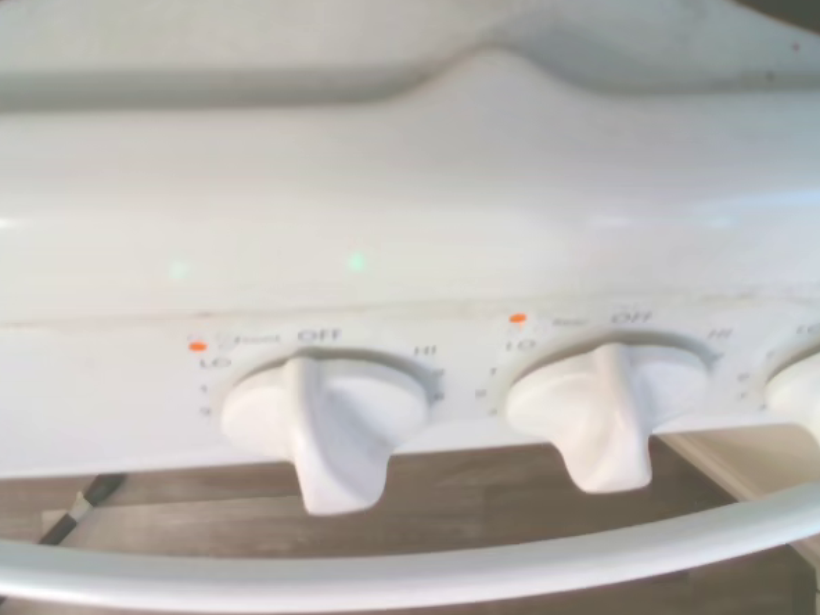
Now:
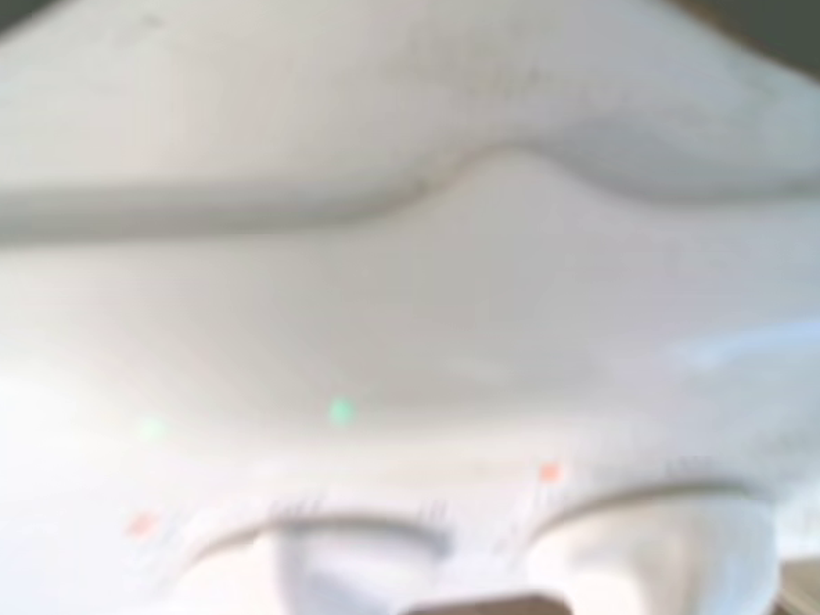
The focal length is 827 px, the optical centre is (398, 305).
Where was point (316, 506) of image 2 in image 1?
[333, 340]
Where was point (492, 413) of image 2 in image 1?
[473, 261]
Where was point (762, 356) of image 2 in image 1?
[686, 221]
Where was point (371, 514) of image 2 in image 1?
[377, 351]
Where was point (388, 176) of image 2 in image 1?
[397, 69]
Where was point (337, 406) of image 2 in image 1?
[352, 249]
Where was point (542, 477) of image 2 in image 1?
[513, 323]
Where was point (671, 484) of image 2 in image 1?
[619, 335]
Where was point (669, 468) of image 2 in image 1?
[617, 321]
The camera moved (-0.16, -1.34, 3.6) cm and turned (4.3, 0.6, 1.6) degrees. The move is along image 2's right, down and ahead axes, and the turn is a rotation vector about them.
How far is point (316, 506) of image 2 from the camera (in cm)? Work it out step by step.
Match in image 1: (333, 340)
Lens distortion: small
With the camera's turn undone = (333, 340) rotated by (-4.3, -0.6, -1.6) degrees = (326, 404)
Parallax in y = 404 - 506 = -102 px
Pixels from centre = 404 - 305 = 99 px
Depth = (focal length * move down - pixels from centre * move ahead) / parallax = (827 * (-1.34) - 99 * 3.6) / (-102) = (-1108.18 - 356.4) / (-102) = -1464.58 / (-102) = 14.4 cm
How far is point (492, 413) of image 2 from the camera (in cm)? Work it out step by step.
Match in image 1: (473, 261)
Lens distortion: small
With the camera's turn undone = (473, 261) rotated by (-4.3, -0.6, -1.6) degrees = (464, 321)
Parallax in y = 321 - 413 = -92 px
Pixels from centre = 321 - 305 = 16 px
Depth = (focal length * move down - pixels from centre * move ahead) / parallax = (827 * (-1.34) - 16 * 3.6) / (-92) = (-1108.18 - 57.6) / (-92) = -1165.78 / (-92) = 12.7 cm
